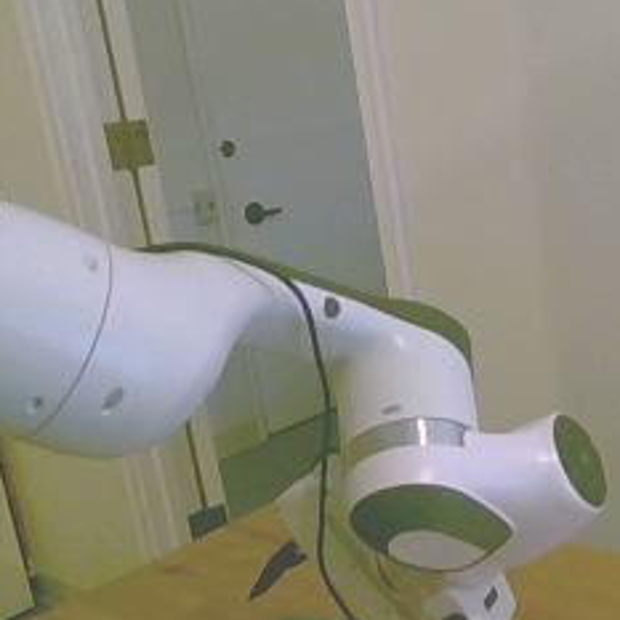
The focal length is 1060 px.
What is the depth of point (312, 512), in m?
0.817
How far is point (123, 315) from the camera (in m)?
0.494
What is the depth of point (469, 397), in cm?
71.2
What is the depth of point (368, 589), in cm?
82.3
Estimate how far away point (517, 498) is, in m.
0.681
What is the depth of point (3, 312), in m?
0.456
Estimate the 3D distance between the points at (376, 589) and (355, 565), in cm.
2.5
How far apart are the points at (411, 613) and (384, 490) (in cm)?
20.2
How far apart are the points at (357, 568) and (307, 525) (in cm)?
5.2
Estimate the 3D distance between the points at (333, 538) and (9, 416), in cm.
36.8
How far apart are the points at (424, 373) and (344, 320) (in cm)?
6.3
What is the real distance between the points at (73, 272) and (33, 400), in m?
0.060
